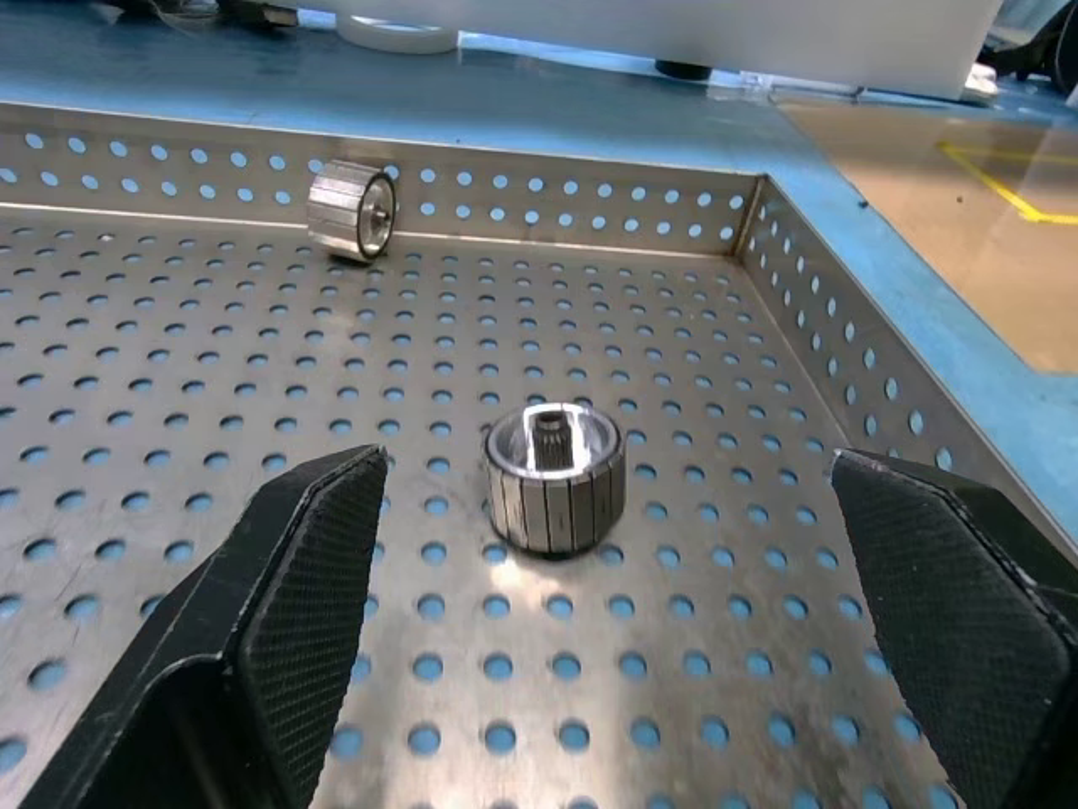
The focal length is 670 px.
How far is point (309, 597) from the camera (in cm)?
7.3
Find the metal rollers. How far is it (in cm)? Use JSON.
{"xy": [555, 477], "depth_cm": 15.1}
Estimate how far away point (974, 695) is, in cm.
6.8
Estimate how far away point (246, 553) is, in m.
0.07
